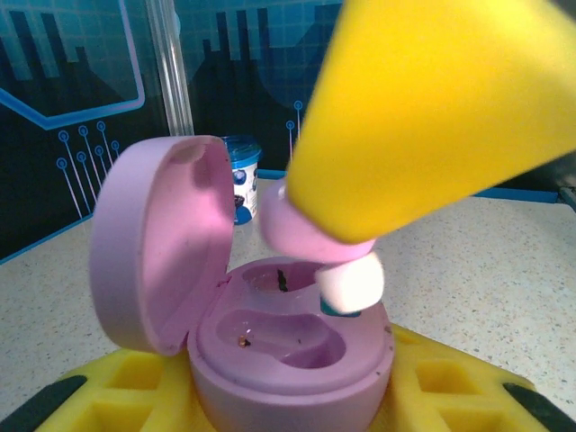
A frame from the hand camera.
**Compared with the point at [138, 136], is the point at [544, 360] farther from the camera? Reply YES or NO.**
NO

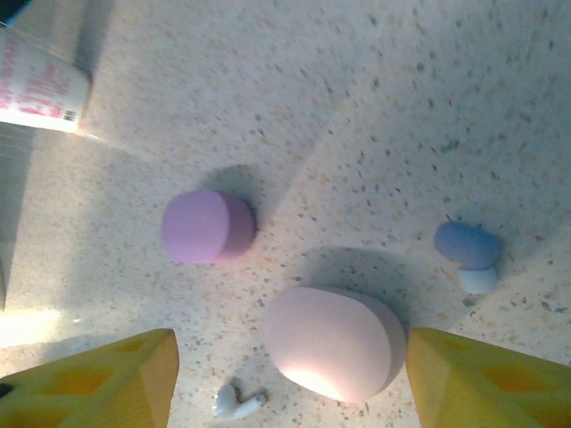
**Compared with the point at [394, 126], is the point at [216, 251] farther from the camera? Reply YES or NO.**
YES

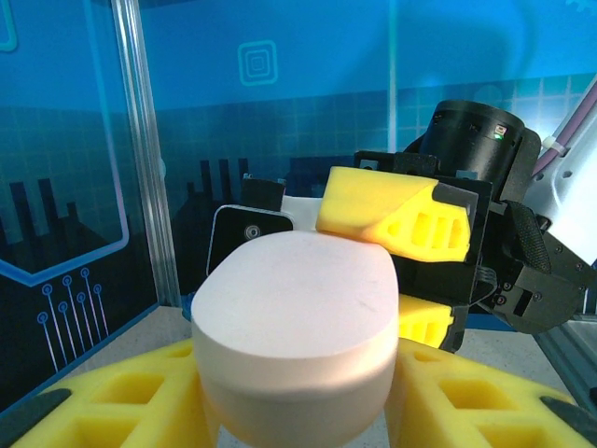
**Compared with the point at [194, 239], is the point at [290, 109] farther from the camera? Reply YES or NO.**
NO

